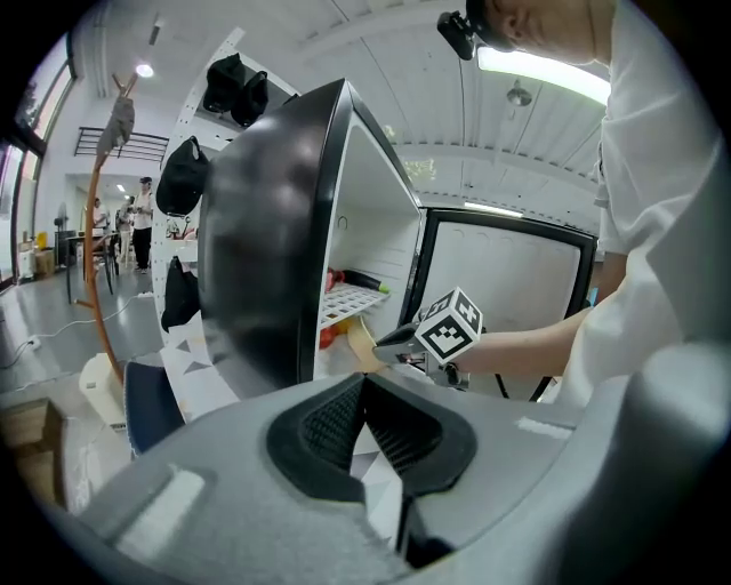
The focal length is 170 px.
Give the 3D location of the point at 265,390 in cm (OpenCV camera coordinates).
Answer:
(-13.1, 13.3, 19.1)

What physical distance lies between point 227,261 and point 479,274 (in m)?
0.486

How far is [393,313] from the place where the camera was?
0.513 metres

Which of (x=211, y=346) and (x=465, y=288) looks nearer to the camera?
(x=211, y=346)

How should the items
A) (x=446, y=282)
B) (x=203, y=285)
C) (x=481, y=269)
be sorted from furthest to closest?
1. (x=446, y=282)
2. (x=481, y=269)
3. (x=203, y=285)

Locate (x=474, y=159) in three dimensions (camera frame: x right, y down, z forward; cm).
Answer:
(157.9, -188.3, 188.0)

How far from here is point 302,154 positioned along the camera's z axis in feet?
0.373

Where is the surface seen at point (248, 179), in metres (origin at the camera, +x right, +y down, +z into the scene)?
(-0.128, -0.122, 0.150)

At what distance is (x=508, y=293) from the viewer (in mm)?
326

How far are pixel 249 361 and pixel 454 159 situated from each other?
3.181 metres

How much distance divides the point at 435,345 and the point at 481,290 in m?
0.243

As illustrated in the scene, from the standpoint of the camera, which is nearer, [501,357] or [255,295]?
[255,295]

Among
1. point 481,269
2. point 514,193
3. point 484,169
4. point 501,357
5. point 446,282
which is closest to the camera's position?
point 501,357

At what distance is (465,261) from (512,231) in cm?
13.0

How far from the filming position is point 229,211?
0.577 feet

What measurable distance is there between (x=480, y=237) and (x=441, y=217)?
0.364 feet

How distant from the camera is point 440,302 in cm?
25.6

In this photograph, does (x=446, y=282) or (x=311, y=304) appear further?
(x=446, y=282)

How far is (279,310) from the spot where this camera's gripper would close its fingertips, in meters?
0.100

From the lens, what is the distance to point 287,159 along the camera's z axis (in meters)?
0.121

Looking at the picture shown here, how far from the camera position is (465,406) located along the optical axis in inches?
2.13

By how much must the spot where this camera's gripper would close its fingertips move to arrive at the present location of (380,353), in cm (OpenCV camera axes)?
(2.2, 6.6, 20.1)

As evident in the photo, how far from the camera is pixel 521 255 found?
0.986ft

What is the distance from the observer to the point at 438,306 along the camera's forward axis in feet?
0.811

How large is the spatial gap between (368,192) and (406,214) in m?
0.160

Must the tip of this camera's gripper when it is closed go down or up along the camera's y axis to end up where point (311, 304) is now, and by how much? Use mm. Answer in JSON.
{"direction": "up", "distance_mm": 41}

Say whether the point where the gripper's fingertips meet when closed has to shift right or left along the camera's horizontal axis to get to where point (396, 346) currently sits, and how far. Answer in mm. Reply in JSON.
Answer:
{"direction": "right", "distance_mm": 48}
